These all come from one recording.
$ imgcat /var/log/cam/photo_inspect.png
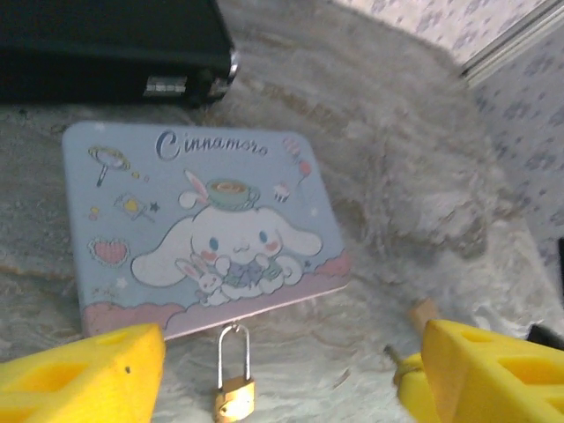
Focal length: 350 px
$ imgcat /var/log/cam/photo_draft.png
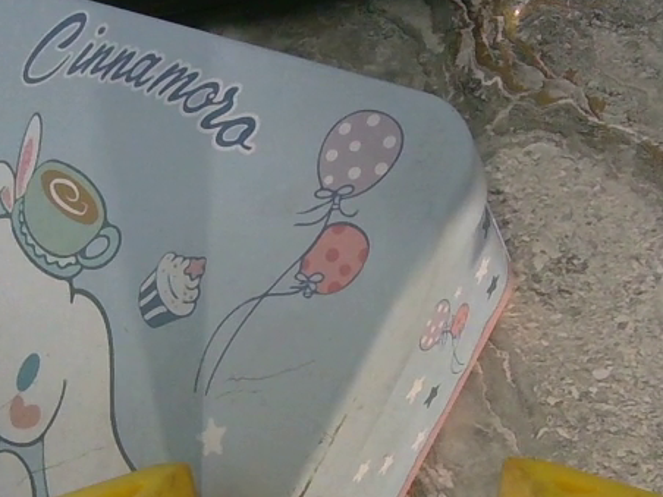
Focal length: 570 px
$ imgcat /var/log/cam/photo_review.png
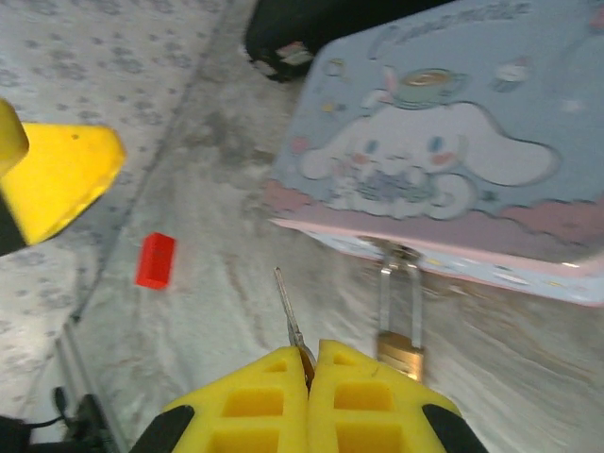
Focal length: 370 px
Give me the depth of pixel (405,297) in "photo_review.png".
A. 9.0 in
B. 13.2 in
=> A. 9.0 in
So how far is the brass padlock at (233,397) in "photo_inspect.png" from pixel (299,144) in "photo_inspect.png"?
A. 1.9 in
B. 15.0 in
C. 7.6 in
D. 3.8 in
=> C. 7.6 in
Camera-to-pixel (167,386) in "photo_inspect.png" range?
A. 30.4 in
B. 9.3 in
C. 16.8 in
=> B. 9.3 in
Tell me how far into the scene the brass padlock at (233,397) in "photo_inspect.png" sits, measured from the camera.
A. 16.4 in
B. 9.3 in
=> B. 9.3 in
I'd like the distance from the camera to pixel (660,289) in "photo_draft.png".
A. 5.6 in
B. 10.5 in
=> A. 5.6 in
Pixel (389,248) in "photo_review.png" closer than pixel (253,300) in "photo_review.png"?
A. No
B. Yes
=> B. Yes
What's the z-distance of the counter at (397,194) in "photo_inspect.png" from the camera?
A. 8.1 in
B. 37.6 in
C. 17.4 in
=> C. 17.4 in
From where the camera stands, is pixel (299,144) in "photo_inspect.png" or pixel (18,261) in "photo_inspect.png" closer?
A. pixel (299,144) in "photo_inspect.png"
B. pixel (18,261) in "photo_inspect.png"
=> B. pixel (18,261) in "photo_inspect.png"
